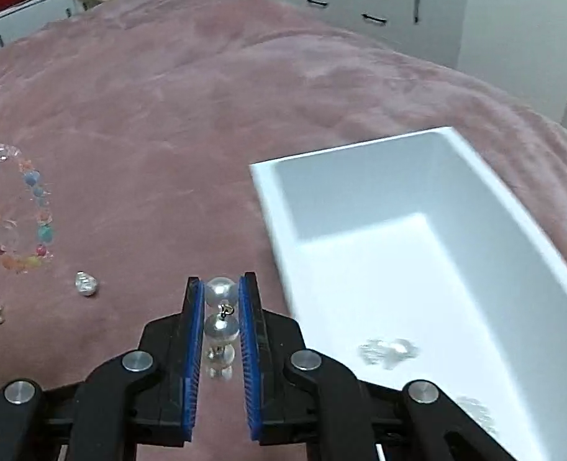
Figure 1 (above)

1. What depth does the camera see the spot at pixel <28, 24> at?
1.22 metres
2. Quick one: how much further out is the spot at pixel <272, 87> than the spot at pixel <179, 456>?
0.32 metres
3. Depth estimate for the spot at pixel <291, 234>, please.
0.24 metres
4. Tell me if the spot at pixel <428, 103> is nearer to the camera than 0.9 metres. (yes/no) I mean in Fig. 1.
yes
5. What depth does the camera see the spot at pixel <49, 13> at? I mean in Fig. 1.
1.26 metres
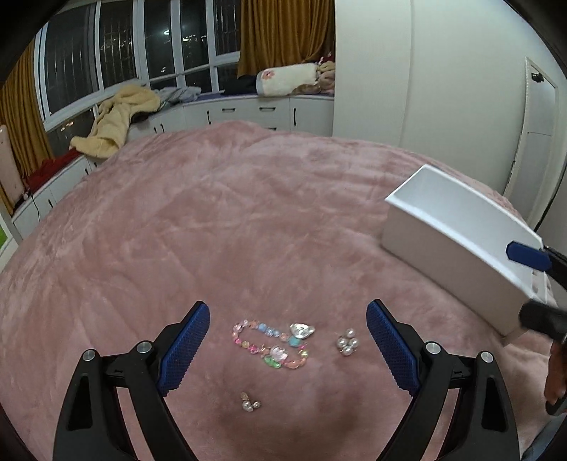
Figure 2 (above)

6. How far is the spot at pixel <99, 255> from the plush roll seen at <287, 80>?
1.49 metres
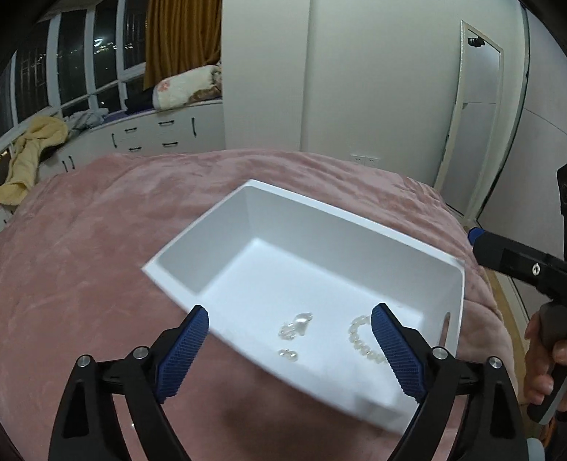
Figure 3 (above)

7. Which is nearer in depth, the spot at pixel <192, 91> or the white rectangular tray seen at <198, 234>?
the white rectangular tray seen at <198, 234>
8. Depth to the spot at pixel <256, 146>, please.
1.06 metres
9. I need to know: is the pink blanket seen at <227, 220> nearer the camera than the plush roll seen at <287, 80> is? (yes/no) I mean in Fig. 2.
yes
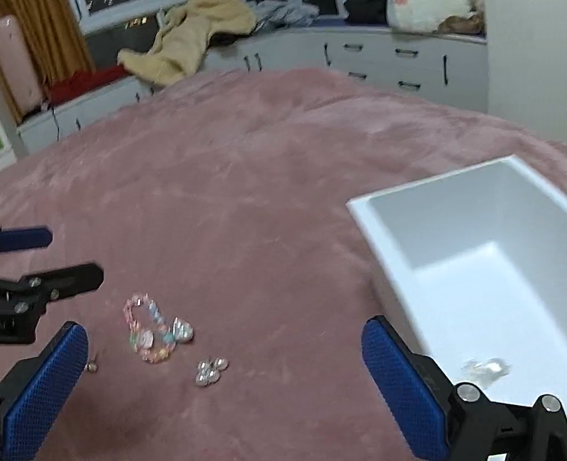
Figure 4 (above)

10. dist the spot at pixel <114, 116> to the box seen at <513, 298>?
1.22 metres
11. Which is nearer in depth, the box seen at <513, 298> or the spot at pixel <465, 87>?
the box seen at <513, 298>
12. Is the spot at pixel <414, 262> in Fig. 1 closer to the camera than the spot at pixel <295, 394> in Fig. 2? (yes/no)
no
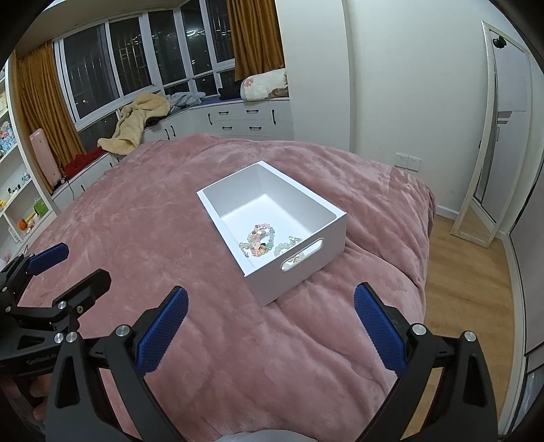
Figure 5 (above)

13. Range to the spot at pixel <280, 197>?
0.49 metres
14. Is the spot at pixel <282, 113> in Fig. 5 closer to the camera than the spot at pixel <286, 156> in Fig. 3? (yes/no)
no
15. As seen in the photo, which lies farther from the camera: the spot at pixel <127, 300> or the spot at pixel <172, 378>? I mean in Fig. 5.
the spot at pixel <127, 300>
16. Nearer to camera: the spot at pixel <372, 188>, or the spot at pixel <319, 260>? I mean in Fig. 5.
the spot at pixel <319, 260>
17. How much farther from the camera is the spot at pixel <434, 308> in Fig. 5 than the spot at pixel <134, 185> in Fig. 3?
0.26 metres
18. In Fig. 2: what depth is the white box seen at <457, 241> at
0.20 metres
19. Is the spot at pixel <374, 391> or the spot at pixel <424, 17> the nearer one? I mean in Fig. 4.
the spot at pixel <374, 391>
